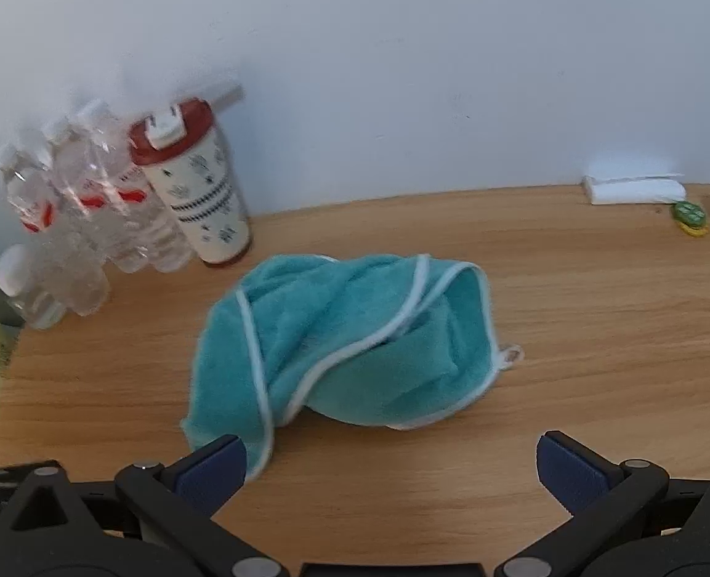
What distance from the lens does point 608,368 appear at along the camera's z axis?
36.3cm

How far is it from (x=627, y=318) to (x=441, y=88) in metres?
0.290

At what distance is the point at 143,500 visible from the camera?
73 mm

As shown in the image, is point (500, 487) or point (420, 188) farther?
point (420, 188)

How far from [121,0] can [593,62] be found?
47.0 cm

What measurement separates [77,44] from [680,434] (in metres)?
0.693

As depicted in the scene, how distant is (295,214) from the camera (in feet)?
1.849

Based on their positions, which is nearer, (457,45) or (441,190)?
(457,45)

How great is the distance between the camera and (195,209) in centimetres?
45.5

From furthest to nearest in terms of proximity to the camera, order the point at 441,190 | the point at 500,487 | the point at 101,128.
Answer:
the point at 441,190
the point at 101,128
the point at 500,487

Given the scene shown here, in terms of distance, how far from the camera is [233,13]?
1.219ft

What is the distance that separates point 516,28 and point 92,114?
41.9 cm

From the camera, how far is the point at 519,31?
372 millimetres

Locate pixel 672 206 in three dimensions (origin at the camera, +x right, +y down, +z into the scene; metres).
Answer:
(0.373, -0.107, 0.454)

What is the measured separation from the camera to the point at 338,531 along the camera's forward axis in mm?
327

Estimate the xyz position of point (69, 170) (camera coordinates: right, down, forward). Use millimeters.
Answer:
(-323, -138, 440)

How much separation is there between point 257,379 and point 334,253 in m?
0.190

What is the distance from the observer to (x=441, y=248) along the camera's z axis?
1.588ft

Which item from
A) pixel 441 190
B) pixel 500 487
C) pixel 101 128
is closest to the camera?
pixel 500 487

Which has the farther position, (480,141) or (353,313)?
(480,141)

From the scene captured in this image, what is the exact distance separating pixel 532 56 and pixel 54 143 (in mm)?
510

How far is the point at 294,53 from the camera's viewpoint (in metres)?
0.407

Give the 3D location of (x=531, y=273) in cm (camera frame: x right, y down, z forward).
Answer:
(17.5, -1.7, 44.1)
